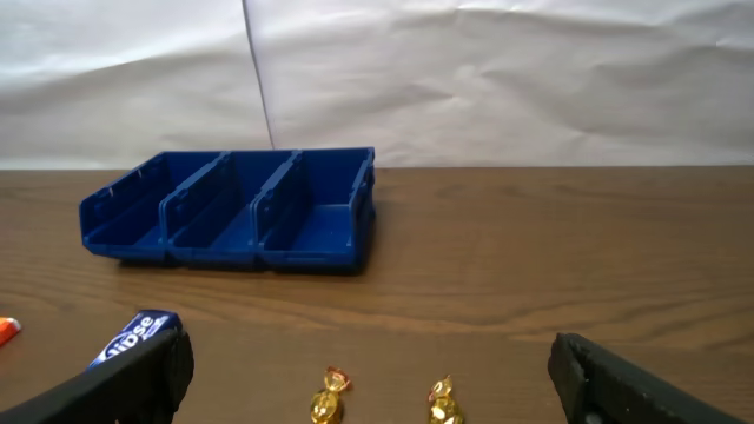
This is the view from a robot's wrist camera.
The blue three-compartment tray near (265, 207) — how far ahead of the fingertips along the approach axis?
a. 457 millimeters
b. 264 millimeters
b
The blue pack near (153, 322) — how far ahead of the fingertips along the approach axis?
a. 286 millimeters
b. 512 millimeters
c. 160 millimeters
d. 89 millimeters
c
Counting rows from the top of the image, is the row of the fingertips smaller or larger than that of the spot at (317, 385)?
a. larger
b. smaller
b
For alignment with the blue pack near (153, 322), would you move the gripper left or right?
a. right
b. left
b
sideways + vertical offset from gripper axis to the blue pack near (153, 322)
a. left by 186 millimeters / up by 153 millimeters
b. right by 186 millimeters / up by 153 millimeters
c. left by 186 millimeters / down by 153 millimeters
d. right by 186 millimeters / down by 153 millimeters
c
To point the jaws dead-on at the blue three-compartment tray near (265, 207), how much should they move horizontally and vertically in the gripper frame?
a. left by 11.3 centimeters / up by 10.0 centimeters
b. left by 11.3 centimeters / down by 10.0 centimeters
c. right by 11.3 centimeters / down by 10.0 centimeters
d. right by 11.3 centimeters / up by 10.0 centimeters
b
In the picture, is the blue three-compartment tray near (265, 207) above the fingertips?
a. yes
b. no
a
